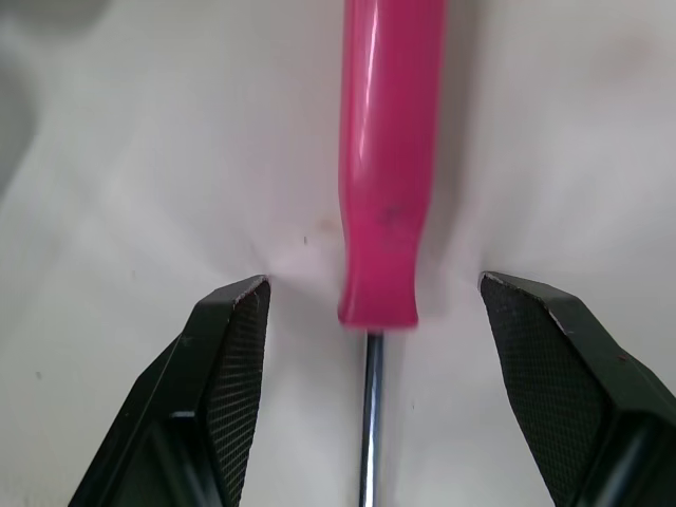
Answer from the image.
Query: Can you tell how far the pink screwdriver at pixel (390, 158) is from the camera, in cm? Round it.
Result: Roughly 8 cm from the viewpoint.
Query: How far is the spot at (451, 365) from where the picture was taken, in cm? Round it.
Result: Maybe 11 cm.
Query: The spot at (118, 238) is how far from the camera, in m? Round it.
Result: Approximately 0.10 m.
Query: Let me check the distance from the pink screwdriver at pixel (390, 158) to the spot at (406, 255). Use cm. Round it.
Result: Just about 2 cm.
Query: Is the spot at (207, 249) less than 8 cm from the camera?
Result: No
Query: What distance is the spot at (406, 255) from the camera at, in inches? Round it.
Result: Roughly 4 in from the viewpoint.
